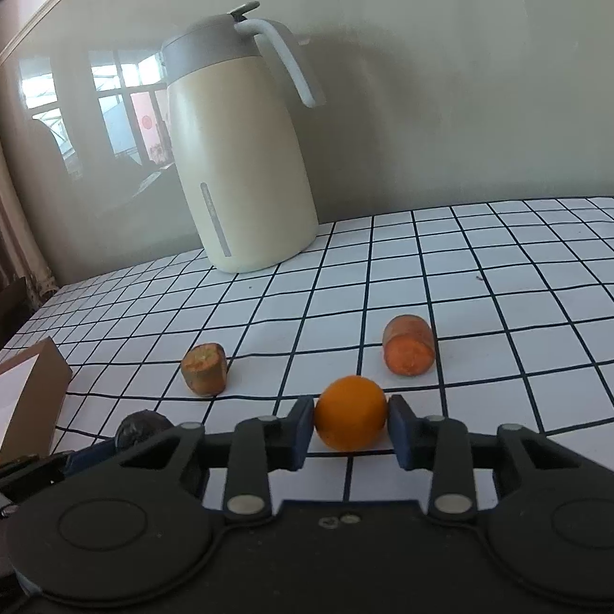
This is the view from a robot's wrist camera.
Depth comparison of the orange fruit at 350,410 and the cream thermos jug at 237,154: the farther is the cream thermos jug.
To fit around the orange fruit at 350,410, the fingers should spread 28 mm.
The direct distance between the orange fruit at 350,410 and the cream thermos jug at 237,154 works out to 263 mm.
